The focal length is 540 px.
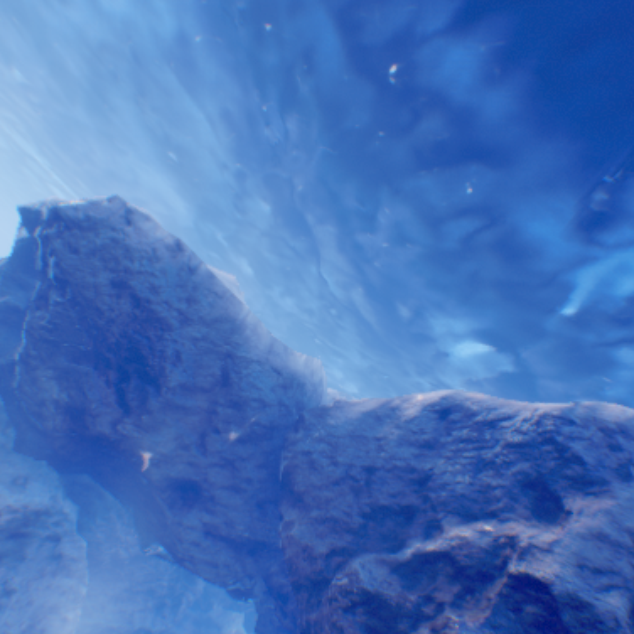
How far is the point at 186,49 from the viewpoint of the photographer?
1207cm

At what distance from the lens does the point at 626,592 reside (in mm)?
4787

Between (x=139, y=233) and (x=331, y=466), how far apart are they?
4.33 meters

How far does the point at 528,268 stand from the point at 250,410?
5.78 meters

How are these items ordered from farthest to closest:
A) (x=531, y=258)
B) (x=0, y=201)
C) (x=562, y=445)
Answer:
(x=0, y=201), (x=531, y=258), (x=562, y=445)

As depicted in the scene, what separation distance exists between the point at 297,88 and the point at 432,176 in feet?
10.3

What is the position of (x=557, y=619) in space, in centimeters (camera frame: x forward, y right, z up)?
(475, 217, -274)

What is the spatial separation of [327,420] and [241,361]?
1.57 metres

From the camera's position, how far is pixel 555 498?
5.89 metres

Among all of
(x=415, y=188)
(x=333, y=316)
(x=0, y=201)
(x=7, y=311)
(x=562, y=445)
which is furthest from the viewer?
(x=0, y=201)

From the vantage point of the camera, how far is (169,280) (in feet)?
25.8

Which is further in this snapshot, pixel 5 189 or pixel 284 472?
pixel 5 189

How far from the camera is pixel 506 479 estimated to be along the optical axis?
632 centimetres

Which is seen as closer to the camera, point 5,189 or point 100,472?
point 100,472

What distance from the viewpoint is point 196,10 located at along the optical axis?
10.8 m

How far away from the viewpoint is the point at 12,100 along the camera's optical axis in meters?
23.8

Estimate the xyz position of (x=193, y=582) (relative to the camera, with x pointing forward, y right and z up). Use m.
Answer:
(11.99, -2.80, -6.03)

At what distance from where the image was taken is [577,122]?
726cm

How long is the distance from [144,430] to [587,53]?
760 centimetres

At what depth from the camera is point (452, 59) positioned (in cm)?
782

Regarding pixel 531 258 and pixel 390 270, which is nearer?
pixel 531 258

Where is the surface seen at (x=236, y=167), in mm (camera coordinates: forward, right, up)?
(14723, -2153, 3979)

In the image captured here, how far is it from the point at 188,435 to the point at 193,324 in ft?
5.54
